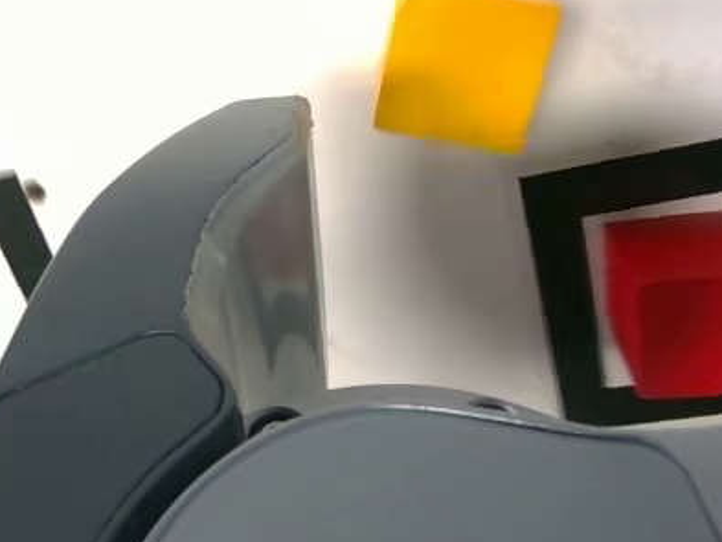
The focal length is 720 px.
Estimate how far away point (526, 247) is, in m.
0.243
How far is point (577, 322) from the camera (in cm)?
25.1
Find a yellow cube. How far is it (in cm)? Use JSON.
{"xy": [473, 39], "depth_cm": 18.1}
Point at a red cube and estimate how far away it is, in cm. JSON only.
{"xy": [697, 287], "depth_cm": 20.0}
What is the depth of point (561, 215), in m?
0.238
